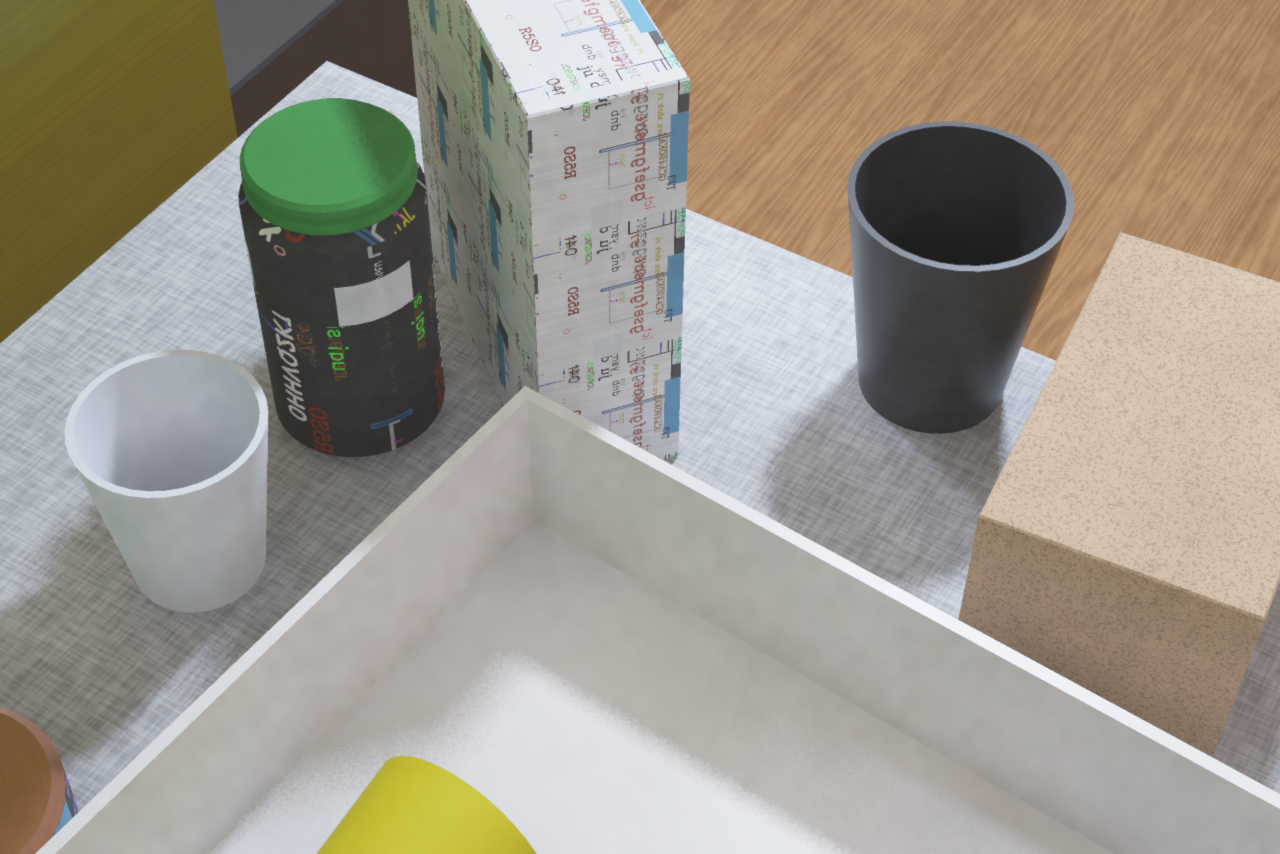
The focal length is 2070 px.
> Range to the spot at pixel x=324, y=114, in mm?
~794 mm
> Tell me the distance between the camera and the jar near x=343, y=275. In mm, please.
~779 mm
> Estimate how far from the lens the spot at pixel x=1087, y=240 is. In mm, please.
~2316 mm
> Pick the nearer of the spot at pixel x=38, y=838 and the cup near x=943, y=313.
The spot at pixel x=38, y=838
